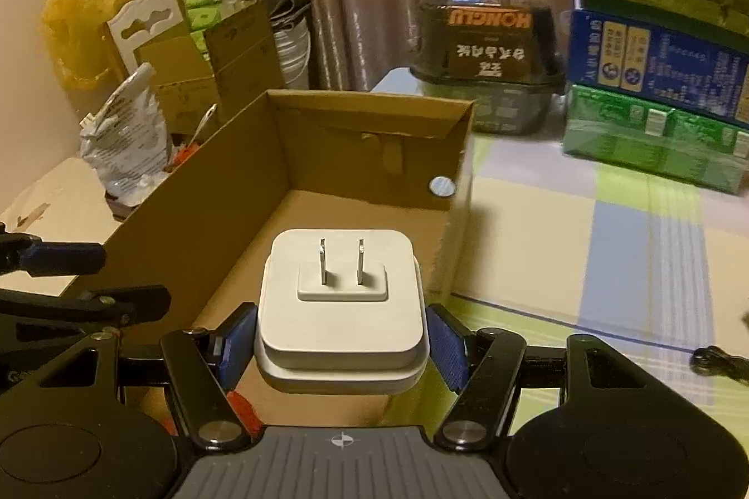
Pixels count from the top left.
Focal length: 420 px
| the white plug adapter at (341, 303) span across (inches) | 2.0 |
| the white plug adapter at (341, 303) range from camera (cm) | 12.8 |
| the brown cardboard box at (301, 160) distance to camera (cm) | 45.2 |
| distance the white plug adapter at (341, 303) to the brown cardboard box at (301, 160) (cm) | 33.8 |
